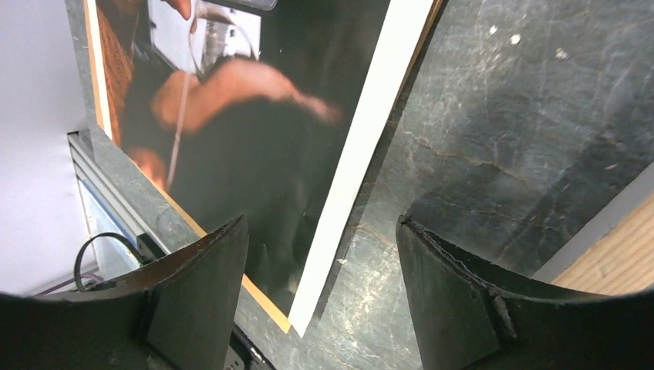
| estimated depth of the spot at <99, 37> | 11.4 inches |
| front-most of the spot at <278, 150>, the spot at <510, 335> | the spot at <510, 335> |
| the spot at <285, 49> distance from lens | 6.3 inches |
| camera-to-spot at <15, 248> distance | 20.0 inches |
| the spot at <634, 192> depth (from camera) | 3.5 inches |
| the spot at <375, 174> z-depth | 6.1 inches |
